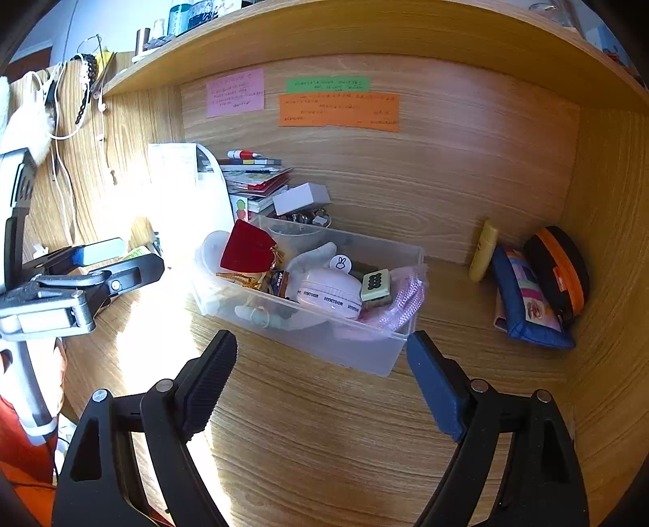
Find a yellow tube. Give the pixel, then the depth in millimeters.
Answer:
[482, 251], 337 millimeters

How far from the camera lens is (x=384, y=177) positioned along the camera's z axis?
38.6 cm

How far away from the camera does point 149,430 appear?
0.046 m

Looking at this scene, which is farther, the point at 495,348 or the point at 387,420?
the point at 495,348

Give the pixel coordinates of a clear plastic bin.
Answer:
(365,352)

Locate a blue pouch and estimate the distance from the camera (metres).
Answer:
(523, 300), 0.238 metres

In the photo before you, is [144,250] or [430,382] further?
[144,250]

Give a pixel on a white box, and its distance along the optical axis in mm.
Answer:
(300,199), 381 mm

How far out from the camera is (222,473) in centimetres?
15.1

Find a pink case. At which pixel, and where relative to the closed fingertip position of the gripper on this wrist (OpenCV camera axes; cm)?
[328, 293], offset (0.6, -1.7, 7.8)

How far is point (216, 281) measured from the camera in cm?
25.2

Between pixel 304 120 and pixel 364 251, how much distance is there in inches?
9.77

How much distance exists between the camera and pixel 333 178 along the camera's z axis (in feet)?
1.368

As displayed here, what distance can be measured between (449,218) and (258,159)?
0.339 metres

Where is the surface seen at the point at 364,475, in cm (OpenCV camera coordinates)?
(3.8, 17.3, 15.6)

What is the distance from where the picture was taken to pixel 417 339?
98mm

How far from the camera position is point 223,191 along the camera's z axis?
13.84 inches

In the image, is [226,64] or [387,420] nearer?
[387,420]

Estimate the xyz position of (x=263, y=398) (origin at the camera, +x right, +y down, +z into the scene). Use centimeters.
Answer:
(-5.7, 12.7, 22.2)

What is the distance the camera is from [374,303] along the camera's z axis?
0.210 metres

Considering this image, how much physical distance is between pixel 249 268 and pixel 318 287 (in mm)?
92

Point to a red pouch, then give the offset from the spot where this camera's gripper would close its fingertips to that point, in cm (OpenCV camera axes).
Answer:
[247,247], offset (-8.5, -6.3, 15.1)

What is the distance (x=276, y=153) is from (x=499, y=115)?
1.292 ft
